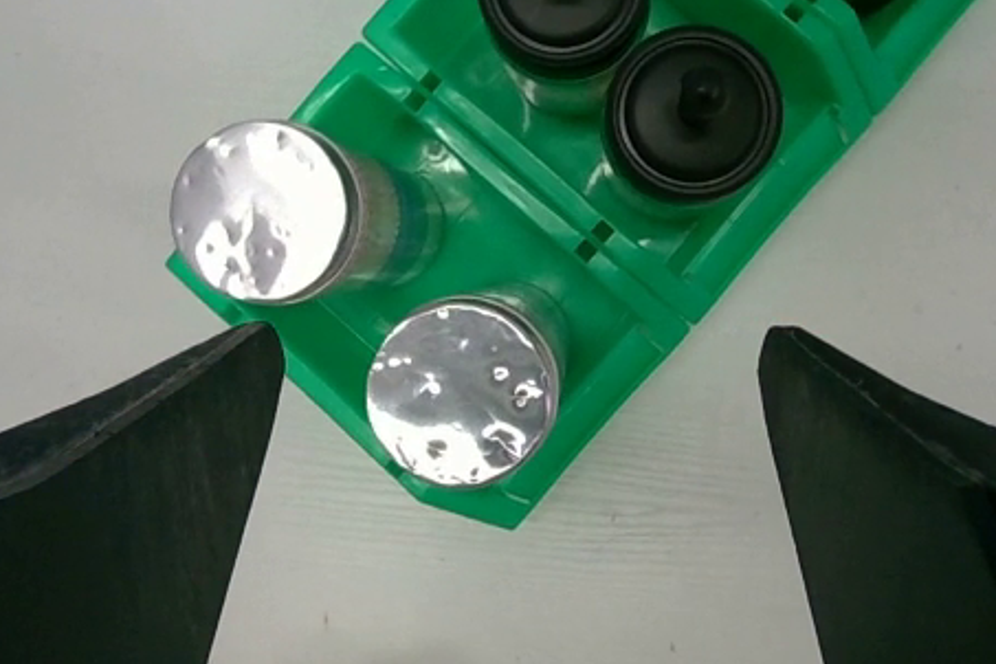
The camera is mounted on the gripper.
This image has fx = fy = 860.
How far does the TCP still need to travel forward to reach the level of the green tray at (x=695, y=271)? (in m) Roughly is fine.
0.14

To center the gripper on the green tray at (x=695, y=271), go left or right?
right

